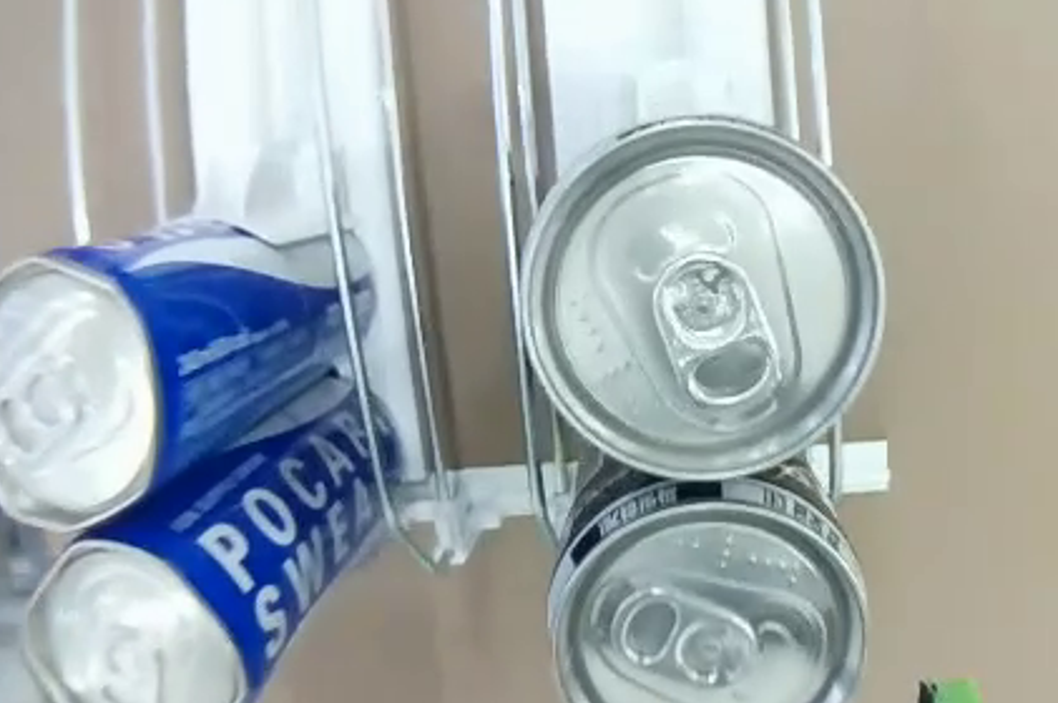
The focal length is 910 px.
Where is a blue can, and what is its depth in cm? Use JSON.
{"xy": [164, 616], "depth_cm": 15.6}
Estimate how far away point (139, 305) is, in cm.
14.3
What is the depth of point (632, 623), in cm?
14.9
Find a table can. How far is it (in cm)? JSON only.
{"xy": [707, 601], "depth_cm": 14.7}
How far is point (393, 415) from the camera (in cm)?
28.1
